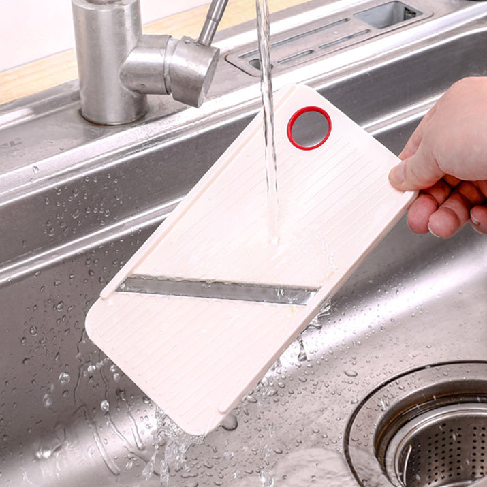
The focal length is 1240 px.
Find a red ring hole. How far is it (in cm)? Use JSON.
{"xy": [297, 116], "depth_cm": 79.6}
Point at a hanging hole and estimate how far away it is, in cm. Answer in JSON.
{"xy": [309, 128], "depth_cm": 90.9}
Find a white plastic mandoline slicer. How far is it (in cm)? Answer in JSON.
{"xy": [236, 263], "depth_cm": 76.2}
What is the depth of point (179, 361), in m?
0.735
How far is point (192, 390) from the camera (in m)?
0.721
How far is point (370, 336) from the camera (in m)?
0.966
